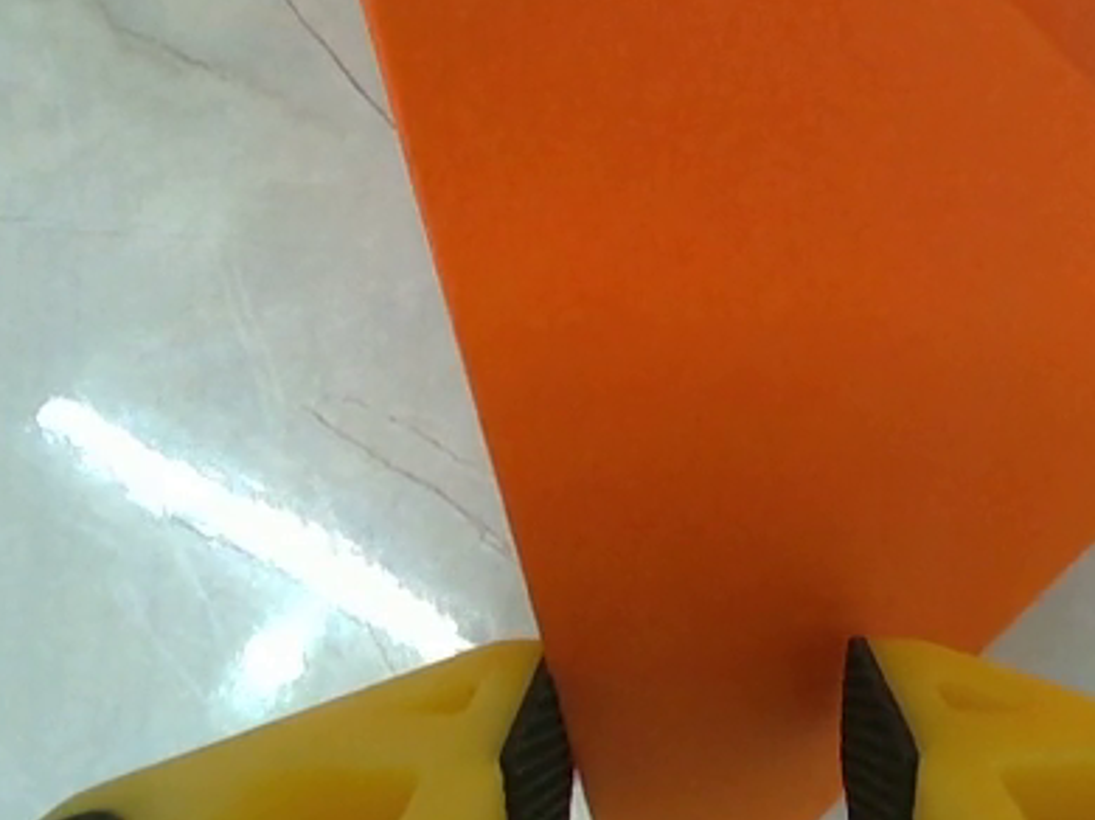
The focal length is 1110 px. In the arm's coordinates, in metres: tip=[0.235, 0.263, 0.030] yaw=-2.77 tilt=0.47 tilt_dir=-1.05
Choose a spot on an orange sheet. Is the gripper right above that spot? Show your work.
Orange sheet: pixel (843, 315)
Spot straight below the gripper: (716, 642)
Gap right in the picture ≈ 0.013 m
Gap up in the picture ≈ 0.031 m
Picture right, in the arm's axes = (cos(yaw), sin(yaw)) = (cos(-2.77), sin(-2.77)) = (-0.932, -0.363)
Picture up, in the arm's axes = (-sin(yaw), cos(yaw)) = (0.363, -0.932)
Move = gap right · picture right + gap up · picture up = 0.013 · (-0.932, -0.363) + 0.031 · (0.363, -0.932) = (-0.001, -0.034) m
Target = tip + move = (0.235, 0.263) + (-0.001, -0.034) = (0.234, 0.229) m
Length of the move = √((-0.001)² + (-0.034)²) = 0.034 m
Lined up (within 0.02 m)? 0.034 ≥ 0.02, so no
